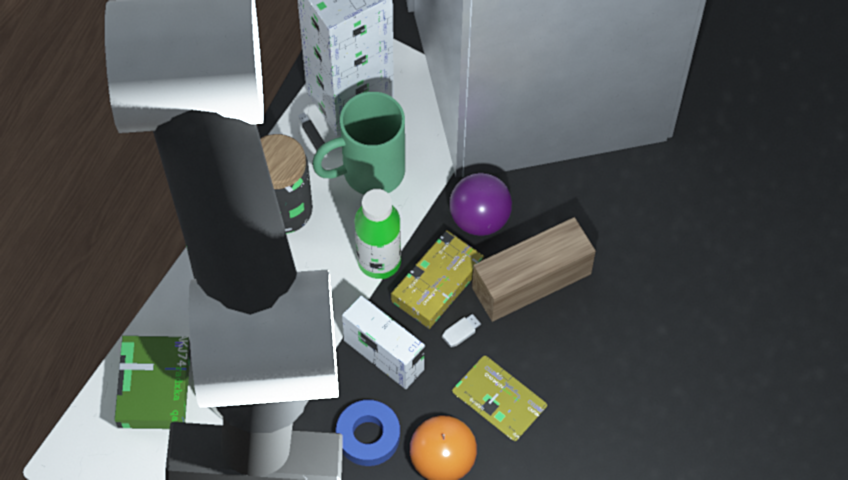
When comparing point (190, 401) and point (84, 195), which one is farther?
point (84, 195)

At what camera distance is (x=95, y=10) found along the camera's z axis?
10.052ft

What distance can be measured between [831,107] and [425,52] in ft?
1.512

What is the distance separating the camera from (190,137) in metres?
1.290

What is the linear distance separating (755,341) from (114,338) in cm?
112.9

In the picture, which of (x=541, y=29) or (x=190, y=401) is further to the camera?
(x=190, y=401)

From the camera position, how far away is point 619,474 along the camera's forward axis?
1954 millimetres

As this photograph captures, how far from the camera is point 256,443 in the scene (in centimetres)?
141.7

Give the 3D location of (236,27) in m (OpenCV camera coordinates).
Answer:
(-0.125, -0.141, 1.272)

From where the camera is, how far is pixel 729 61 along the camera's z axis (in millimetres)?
2173

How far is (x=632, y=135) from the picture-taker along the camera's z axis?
6.885 feet

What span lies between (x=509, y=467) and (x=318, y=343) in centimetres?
67.8

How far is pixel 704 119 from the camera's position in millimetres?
2140

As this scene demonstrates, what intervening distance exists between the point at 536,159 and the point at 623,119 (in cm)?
10.8

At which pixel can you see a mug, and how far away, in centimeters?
(369, 128), 208.9 centimeters

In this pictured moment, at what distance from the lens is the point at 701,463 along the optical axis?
195.9cm

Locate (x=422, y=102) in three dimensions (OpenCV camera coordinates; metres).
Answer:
(-0.002, -0.154, 2.145)

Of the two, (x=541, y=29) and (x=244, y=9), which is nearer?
(x=244, y=9)
